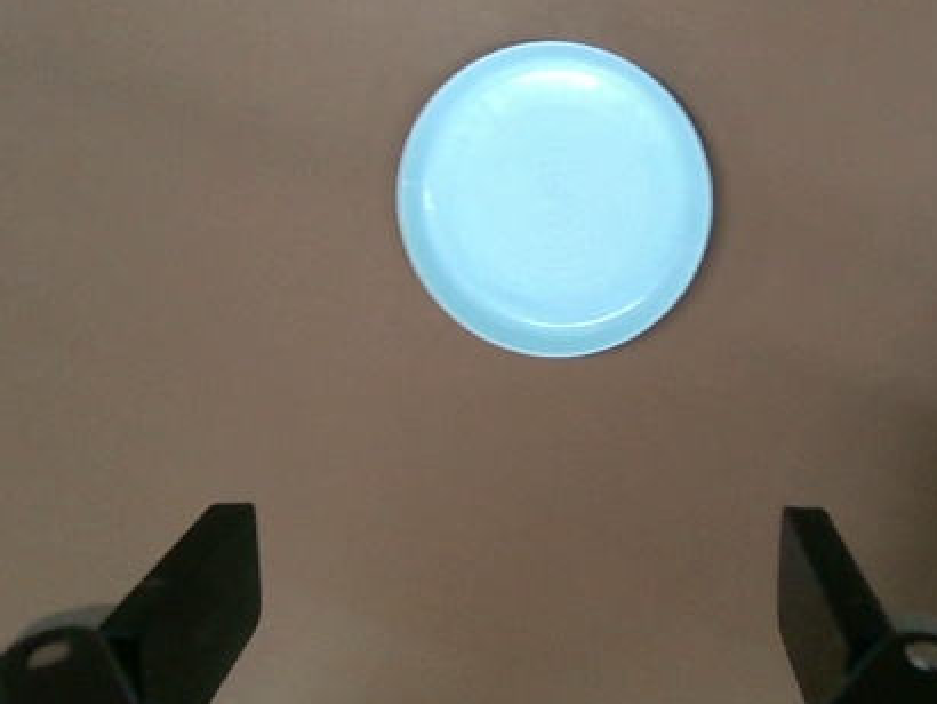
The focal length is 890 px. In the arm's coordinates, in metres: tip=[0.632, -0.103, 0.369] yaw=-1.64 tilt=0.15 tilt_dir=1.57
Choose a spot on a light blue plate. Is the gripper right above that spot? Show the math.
Light blue plate: pixel (554, 168)
Going straight down, the gripper lands at: (650, 266)
Offset right in the picture ≈ -0.057 m
Offset up in the picture ≈ 0.058 m
Picture right, in the arm's axes = (cos(yaw), sin(yaw)) = (cos(-1.64), sin(-1.64)) = (-0.069, -0.998)
Picture up, in the arm's axes = (-sin(yaw), cos(yaw)) = (0.998, -0.069)
Move = offset right * picture right + offset up * picture up = -0.057 * (-0.069, -0.998) + 0.058 * (0.998, -0.069) = (0.062, 0.053) m
Goal = tip + move = (0.632, -0.103) + (0.062, 0.053) = (0.694, -0.050) m
Distance to move = sqrt(0.062^2 + 0.053^2) = 0.082 m
Lined up (within 0.02 m)? 0.082 >= 0.02, so no
